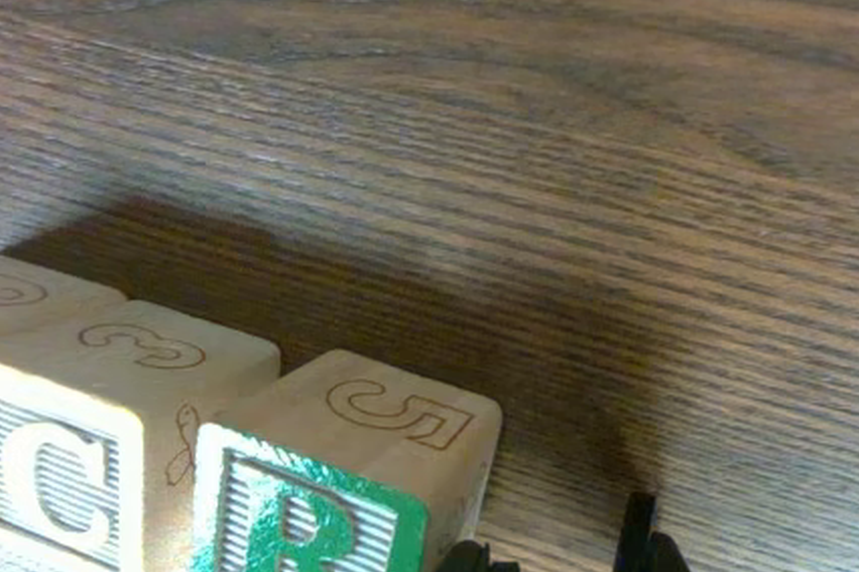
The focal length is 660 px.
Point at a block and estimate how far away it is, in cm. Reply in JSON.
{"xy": [91, 391], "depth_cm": 8.1}
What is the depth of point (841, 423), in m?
0.088
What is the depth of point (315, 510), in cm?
8.0
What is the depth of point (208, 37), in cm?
9.4
